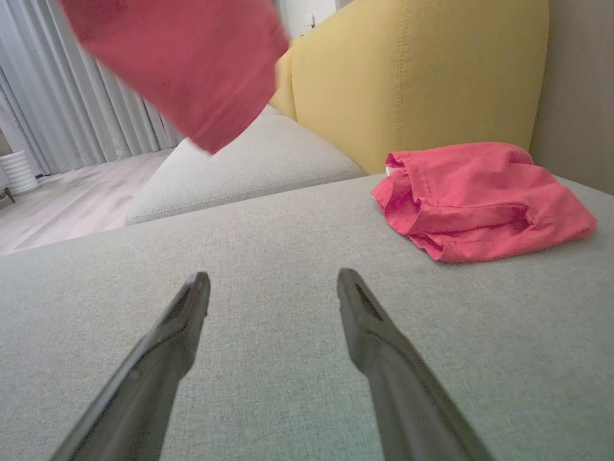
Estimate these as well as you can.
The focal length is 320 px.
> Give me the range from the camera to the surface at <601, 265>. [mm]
259 millimeters
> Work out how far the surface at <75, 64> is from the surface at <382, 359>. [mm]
4197 millimeters
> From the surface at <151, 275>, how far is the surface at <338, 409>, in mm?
221 millimeters
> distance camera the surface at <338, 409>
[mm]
175 millimeters
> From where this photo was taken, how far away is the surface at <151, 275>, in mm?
299 millimeters
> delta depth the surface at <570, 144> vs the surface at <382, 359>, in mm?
554 millimeters
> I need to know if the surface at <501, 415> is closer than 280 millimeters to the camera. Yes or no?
yes
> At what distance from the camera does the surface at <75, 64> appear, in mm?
3057 millimeters
